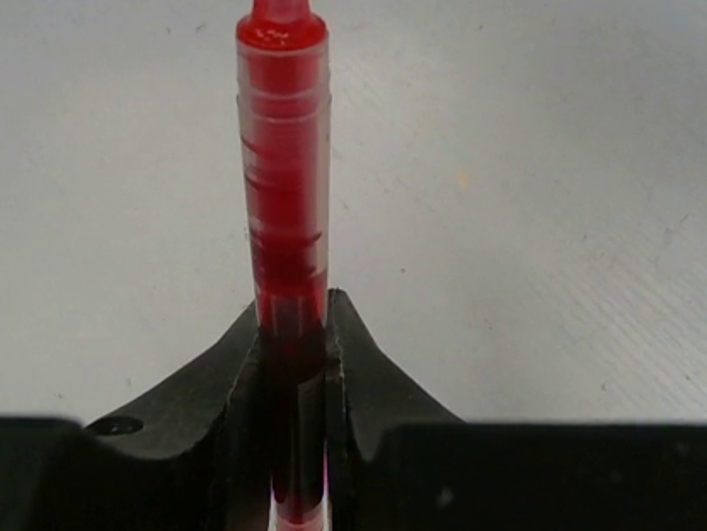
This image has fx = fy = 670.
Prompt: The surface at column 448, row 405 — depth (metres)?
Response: I'd estimate 0.262 m.

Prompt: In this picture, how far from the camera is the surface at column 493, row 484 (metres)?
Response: Its depth is about 0.034 m.

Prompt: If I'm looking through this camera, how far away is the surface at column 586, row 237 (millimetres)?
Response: That's 257 mm.

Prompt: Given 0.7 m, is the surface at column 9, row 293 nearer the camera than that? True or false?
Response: True

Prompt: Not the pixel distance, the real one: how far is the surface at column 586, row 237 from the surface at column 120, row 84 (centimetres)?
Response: Straight line: 23.9 cm.

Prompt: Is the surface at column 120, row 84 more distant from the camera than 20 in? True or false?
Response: False

